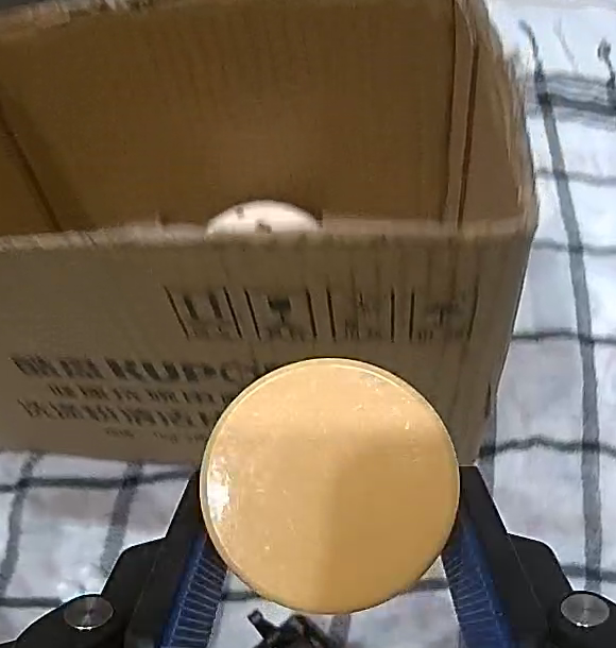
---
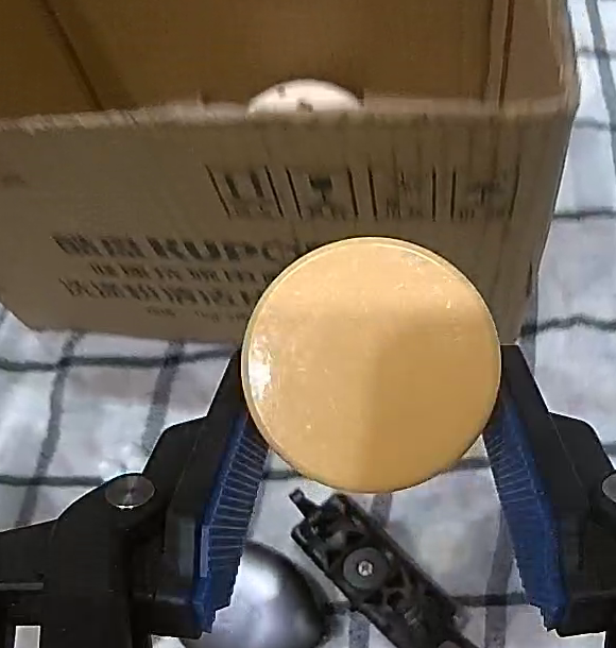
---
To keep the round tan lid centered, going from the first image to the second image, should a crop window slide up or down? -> up
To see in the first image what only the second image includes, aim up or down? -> down
